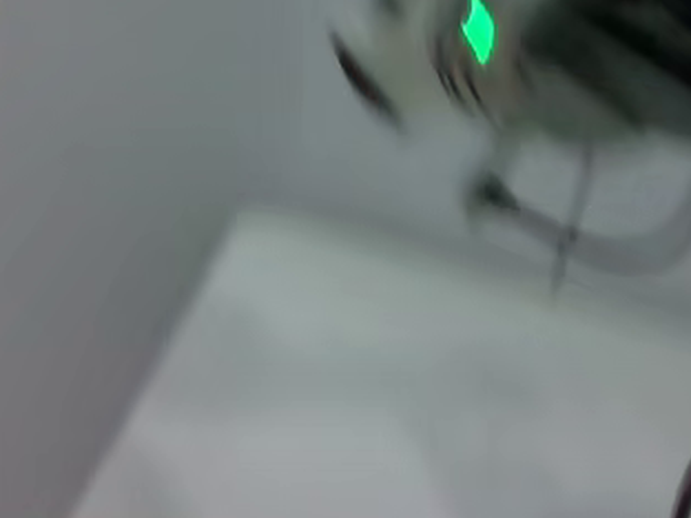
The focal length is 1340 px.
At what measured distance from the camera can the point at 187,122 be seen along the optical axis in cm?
64.6

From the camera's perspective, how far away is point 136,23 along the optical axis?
0.62 metres

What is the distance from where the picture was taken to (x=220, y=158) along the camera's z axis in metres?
0.66

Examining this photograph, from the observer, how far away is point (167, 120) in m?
0.64

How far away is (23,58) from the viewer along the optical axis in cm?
62.0

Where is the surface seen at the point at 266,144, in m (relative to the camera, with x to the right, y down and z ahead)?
(-0.039, -0.056, 0.656)

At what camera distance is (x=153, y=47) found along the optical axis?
624mm

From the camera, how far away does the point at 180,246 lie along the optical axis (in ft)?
2.23

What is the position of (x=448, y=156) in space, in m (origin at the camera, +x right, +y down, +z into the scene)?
(0.051, -0.051, 0.655)

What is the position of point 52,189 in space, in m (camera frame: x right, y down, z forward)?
(-0.141, -0.034, 0.653)

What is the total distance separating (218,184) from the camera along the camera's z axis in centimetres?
66.5

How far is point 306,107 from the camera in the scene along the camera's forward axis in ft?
2.13
